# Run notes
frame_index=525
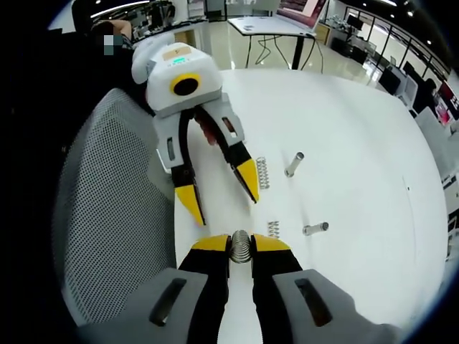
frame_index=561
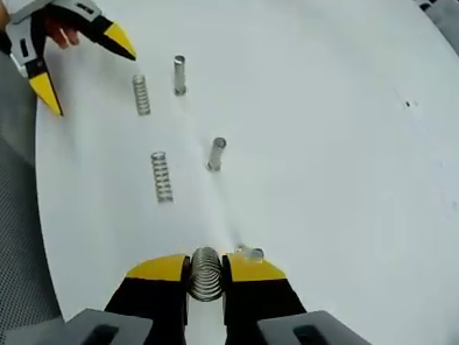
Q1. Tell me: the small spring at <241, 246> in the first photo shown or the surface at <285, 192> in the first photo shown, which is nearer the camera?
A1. The small spring at <241, 246> in the first photo shown

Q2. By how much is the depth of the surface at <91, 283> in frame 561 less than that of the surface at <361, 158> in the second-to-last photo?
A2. 0.056 meters

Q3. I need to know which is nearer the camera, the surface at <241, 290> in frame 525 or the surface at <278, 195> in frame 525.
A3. The surface at <241, 290> in frame 525

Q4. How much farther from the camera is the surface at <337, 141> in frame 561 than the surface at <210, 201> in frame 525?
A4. 0.071 meters

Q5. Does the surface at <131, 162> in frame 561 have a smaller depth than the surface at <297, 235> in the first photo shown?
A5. No

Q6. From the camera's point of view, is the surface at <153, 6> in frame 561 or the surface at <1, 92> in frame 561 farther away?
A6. The surface at <153, 6> in frame 561

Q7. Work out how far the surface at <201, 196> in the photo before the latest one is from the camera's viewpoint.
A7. 0.240 meters

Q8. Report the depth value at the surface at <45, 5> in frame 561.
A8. 0.166 meters

